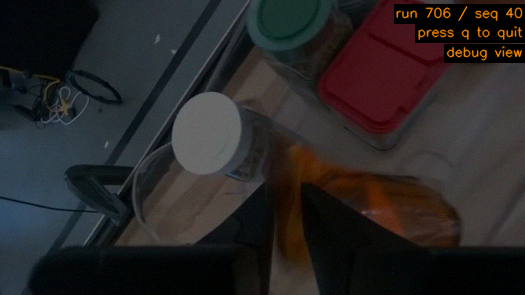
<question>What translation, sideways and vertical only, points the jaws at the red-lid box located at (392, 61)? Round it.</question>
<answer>right by 0.05 m; up by 0.05 m</answer>
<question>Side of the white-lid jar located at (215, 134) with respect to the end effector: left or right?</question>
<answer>left</answer>
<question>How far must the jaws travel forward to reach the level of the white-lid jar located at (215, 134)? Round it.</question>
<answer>roughly 0.03 m</answer>
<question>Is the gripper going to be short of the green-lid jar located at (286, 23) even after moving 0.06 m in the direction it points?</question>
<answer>nope</answer>
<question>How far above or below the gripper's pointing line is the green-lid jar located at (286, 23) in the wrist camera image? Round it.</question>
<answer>up by 0.07 m</answer>
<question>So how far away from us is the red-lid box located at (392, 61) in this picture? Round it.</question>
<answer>roughly 0.13 m</answer>
